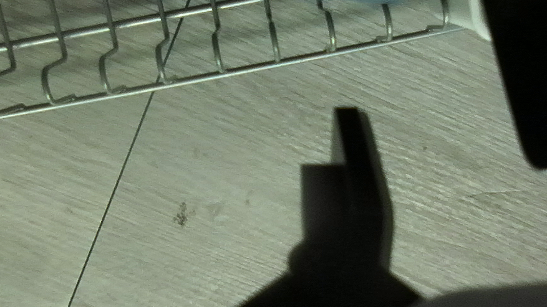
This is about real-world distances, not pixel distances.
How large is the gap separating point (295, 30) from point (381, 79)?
0.176 feet

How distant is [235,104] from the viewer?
0.363 m

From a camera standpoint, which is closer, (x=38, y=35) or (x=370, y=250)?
(x=370, y=250)

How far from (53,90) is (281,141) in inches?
4.89

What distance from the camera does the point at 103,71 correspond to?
353mm

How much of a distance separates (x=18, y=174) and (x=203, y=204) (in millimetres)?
101

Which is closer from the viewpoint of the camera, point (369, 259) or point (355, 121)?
point (369, 259)

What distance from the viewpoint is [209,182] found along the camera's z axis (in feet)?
1.222

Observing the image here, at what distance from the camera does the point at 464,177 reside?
0.375 metres

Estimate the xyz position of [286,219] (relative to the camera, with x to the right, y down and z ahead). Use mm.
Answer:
(7, 37, 378)

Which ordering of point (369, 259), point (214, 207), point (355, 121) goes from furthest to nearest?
1. point (214, 207)
2. point (355, 121)
3. point (369, 259)

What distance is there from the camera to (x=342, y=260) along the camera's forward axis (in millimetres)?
109

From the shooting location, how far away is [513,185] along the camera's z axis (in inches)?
14.83

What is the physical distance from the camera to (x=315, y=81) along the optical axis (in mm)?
361

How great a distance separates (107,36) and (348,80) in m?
0.130

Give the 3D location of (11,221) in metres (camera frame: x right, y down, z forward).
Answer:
(-0.144, 0.038, 0.374)

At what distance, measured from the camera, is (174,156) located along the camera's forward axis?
1.209ft

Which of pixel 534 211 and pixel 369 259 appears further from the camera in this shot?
pixel 534 211

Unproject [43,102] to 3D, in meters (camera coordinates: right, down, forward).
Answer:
(-0.123, -0.028, 0.361)

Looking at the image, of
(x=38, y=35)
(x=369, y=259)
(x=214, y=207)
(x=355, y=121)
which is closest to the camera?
(x=369, y=259)

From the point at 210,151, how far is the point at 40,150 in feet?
0.300

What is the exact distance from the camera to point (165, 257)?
38.2cm

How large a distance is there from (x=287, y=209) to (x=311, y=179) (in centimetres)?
24.1
